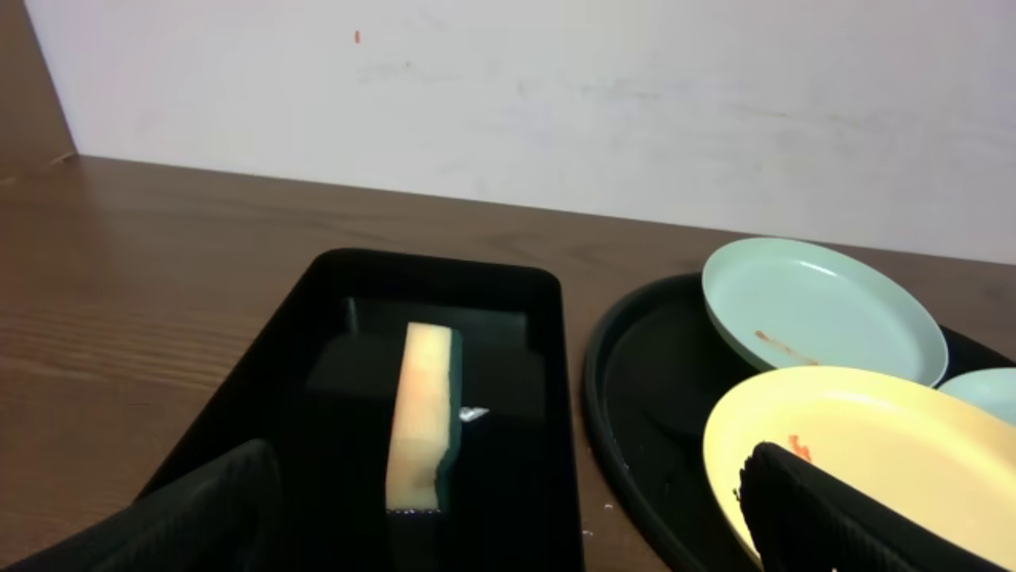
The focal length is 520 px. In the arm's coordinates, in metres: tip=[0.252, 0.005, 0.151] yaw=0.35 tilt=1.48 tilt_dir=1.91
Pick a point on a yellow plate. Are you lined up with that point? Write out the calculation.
Yellow plate: pixel (858, 445)
Going straight down, the gripper lands: below the image
Offset right in the image: about 0.224 m
Offset up in the image: about 0.148 m
Image right, in the arm's axes = (cos(yaw), sin(yaw)) = (cos(0.35), sin(0.35)) = (0.939, 0.343)
Image up, in the arm's axes = (-sin(yaw), cos(yaw)) = (-0.343, 0.939)
Move = offset right * image right + offset up * image up = 0.224 * (0.939, 0.343) + 0.148 * (-0.343, 0.939) = (0.160, 0.216) m
Goal = tip + move = (0.252, 0.005) + (0.160, 0.216) = (0.412, 0.221) m
Length of the move = sqrt(0.160^2 + 0.216^2) = 0.269 m
Lined up (within 0.02 m)? 0.269 >= 0.02, so no
